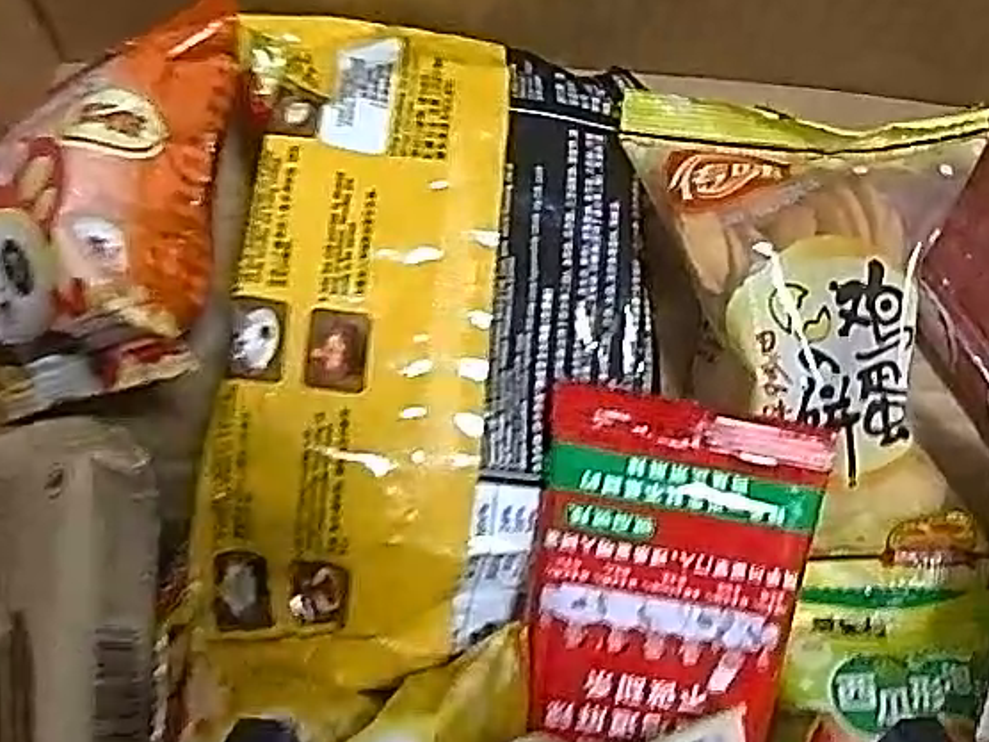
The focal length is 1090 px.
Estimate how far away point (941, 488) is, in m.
0.250
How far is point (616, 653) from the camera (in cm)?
22.8
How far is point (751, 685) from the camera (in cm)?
23.1
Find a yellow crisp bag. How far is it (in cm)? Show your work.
Location: (331, 518)
Edge pixels: (227, 344), (486, 369)
Apparent size = √((486 - 227)² + (369 - 344)²) = 260 px
Real size ≈ 5.5 cm
Depth = focal length · real size / apparent size = 1090 · 5.5 / 260 = 23.1 cm
